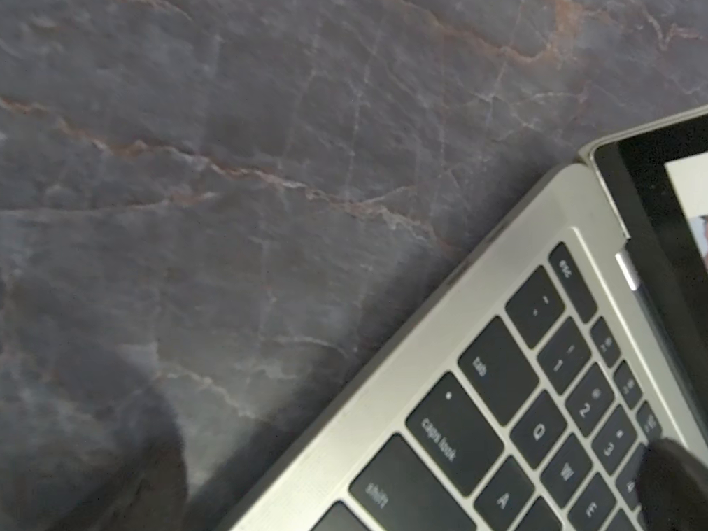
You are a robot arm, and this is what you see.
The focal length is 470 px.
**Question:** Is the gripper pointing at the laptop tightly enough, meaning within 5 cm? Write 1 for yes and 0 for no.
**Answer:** 1

